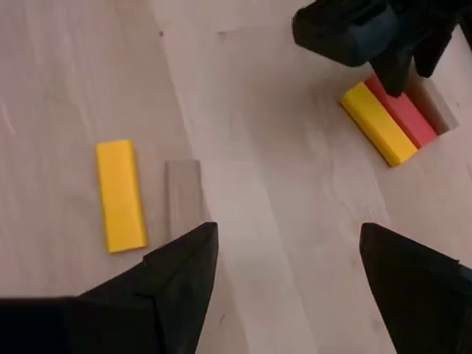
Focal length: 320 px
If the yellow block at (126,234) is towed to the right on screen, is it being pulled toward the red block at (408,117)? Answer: yes
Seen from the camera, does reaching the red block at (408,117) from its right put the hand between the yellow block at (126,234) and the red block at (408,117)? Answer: no
